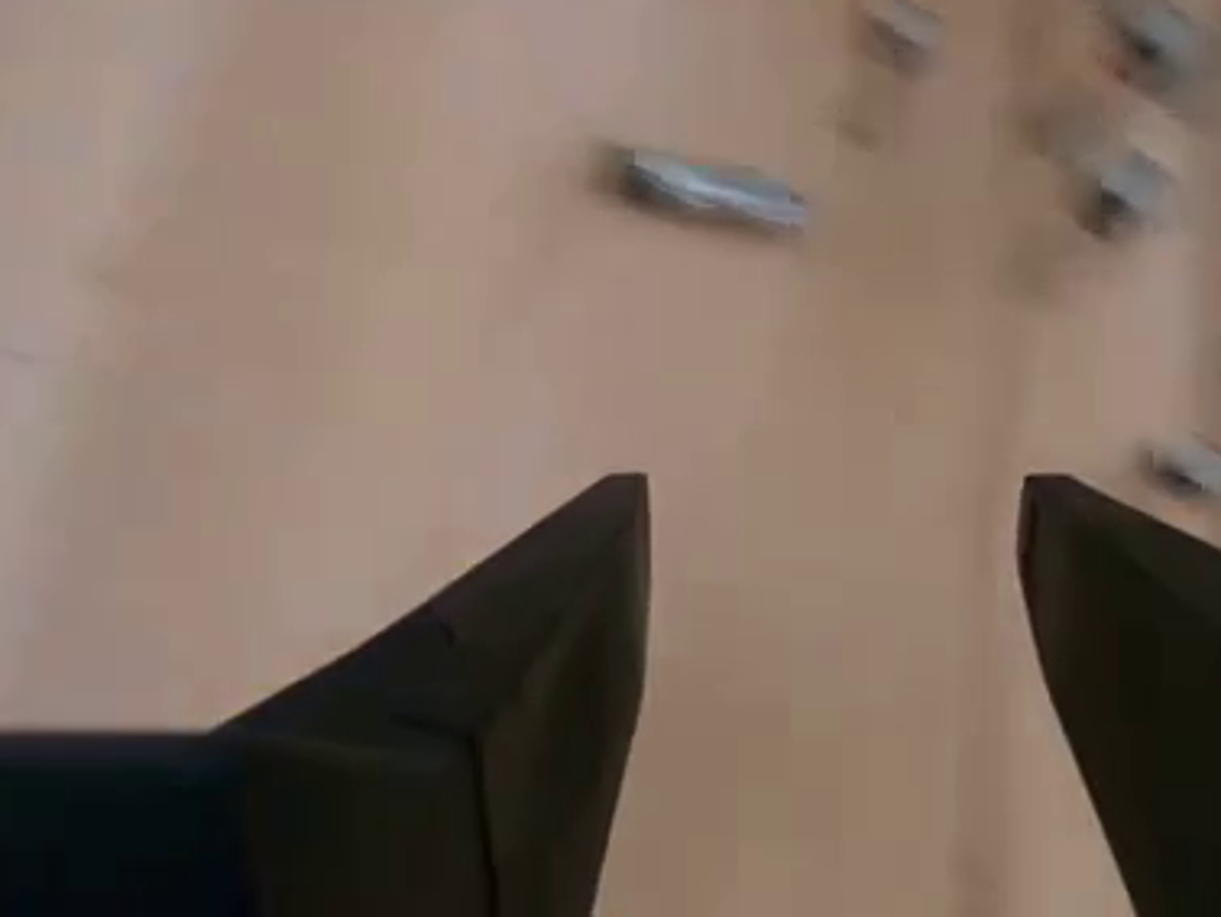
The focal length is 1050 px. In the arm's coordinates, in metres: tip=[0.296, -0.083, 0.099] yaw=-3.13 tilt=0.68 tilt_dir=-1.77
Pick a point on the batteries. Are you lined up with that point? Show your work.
Batteries: at (1154, 37)
Going straight down, the gripper lands at: (709, 605)
Error right in the picture ≈ 0.112 m
Error up in the picture ≈ 0.141 m
Picture right, in the arm's axes = (cos(yaw), sin(yaw)) = (cos(-3.13), sin(-3.13)) = (-1.000, -0.012)
Picture up, in the arm's axes = (-sin(yaw), cos(yaw)) = (0.012, -1.000)
Move = error right × picture right + error up × picture up = 0.112 × (-1.000, -0.012) + 0.141 × (0.012, -1.000) = (-0.110, -0.142) m
Target = tip + move = (0.296, -0.083) + (-0.110, -0.142) = (0.186, -0.225) m
Length of the move = √((-0.110)² + (-0.142)²) = 0.180 m
Lined up (within 0.02 m)? 0.180 ≥ 0.02, so no
